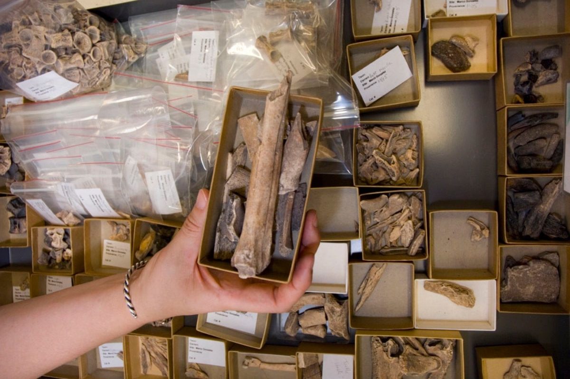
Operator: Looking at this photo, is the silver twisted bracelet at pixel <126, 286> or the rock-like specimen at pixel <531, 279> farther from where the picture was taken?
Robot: rock-like specimen
